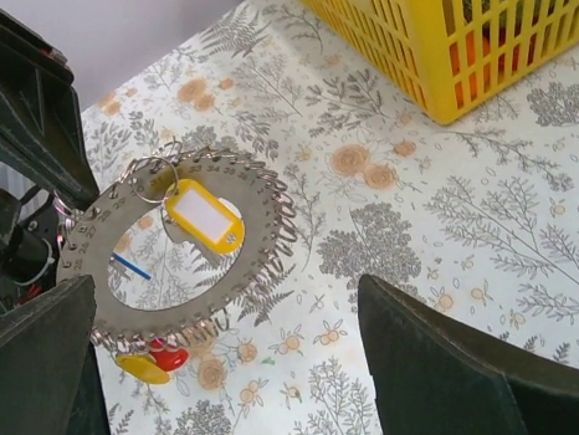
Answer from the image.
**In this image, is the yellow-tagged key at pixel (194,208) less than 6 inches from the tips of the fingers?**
yes

